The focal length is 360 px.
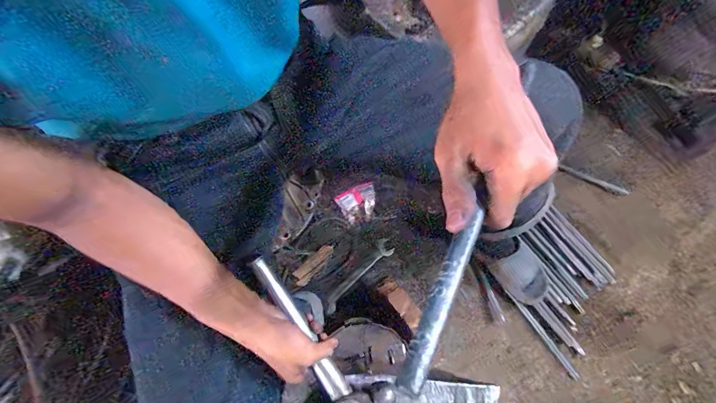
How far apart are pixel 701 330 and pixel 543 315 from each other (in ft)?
1.289

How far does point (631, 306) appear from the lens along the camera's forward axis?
898 millimetres

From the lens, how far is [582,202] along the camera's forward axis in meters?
0.966

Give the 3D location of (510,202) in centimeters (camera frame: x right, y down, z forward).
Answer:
(10.7, 0.1, 25.3)

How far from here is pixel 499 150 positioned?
25.2 centimetres

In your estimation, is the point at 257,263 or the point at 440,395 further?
the point at 440,395

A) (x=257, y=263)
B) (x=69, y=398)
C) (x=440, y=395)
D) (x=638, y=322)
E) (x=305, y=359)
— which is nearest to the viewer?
(x=305, y=359)

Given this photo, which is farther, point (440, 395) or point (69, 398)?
point (69, 398)

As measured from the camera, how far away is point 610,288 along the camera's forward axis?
909mm

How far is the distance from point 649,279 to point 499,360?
0.447m

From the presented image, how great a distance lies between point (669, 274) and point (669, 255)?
0.051 metres

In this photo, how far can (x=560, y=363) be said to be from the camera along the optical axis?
82.6 cm

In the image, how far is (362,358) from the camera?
2.161ft

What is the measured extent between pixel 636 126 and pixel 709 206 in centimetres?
27.3

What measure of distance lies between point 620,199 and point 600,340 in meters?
0.375

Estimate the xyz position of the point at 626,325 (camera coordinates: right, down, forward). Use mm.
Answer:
(653, 301, 883)

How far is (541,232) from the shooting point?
2.974ft

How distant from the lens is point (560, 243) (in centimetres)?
90.8

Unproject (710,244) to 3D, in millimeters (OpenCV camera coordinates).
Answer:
(895, 110, 922)

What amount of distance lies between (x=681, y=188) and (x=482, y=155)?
1051mm

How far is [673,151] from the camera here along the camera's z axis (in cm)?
97.1

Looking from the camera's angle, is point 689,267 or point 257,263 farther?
point 689,267

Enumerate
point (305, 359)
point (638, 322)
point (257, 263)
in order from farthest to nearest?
point (638, 322), point (257, 263), point (305, 359)
